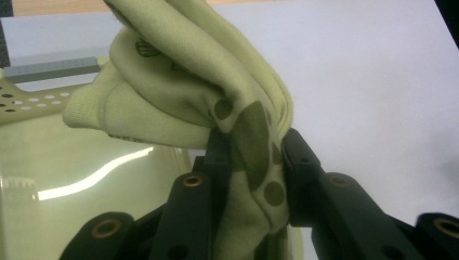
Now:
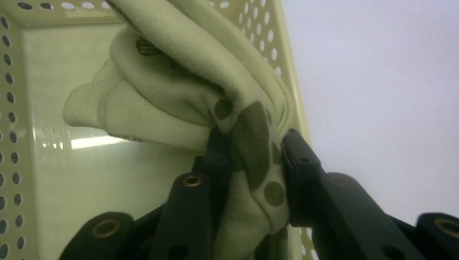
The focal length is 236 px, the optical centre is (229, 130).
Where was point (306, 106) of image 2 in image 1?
hidden
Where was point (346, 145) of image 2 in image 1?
hidden
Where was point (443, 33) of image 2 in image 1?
[339, 75]
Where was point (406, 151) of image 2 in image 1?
hidden
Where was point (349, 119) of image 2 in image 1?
hidden
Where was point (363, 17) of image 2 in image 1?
hidden
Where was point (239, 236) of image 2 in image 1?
moved
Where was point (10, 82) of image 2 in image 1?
out of view
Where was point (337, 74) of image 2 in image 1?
hidden
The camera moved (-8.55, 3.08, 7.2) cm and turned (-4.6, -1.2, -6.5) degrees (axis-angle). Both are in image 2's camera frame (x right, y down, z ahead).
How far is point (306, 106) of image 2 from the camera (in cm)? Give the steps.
Same point in image 1: hidden, so can't triangulate
Depth by eye ≈ 26.1 cm
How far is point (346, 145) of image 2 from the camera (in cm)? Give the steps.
Same point in image 1: hidden, so can't triangulate
Depth by eye ≈ 26.7 cm
